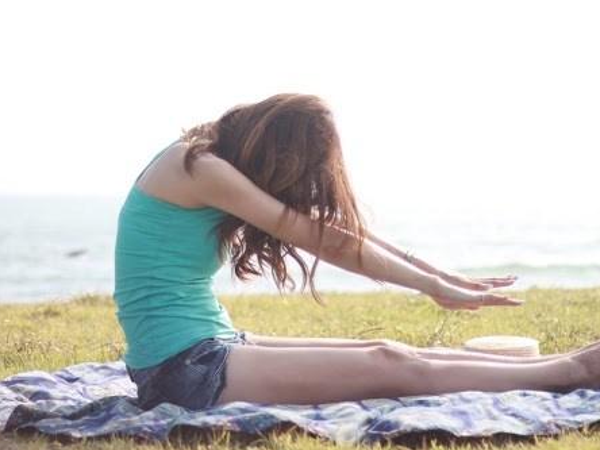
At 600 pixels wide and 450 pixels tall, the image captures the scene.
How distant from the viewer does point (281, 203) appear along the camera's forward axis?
5.06m

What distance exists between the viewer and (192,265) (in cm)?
517

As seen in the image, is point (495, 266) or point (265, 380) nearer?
point (265, 380)

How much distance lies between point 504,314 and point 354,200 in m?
4.31

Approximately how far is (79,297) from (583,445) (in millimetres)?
8103

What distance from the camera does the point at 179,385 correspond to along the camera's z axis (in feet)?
16.4

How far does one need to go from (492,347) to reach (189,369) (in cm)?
214

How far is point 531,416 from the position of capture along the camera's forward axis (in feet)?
15.7

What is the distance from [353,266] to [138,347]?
1.27m

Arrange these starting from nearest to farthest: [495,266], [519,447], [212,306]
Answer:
[519,447] → [212,306] → [495,266]

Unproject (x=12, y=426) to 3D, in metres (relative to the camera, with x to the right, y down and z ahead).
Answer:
(-1.50, 1.05, 4.86)

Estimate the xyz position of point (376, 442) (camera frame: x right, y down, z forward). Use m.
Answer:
(0.37, 1.04, 4.46)

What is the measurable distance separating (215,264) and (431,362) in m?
1.35

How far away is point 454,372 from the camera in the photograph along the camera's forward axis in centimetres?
526

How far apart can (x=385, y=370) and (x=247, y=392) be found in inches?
30.0

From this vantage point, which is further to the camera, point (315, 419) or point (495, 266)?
point (495, 266)

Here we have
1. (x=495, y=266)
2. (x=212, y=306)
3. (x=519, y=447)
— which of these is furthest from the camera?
(x=495, y=266)

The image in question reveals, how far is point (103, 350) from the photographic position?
7372mm

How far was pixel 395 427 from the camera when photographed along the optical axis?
4553 mm

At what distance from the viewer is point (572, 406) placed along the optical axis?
5.06 metres

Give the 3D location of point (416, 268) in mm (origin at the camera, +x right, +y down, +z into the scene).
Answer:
(654, 242, 5227)

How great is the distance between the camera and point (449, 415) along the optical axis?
4746 mm
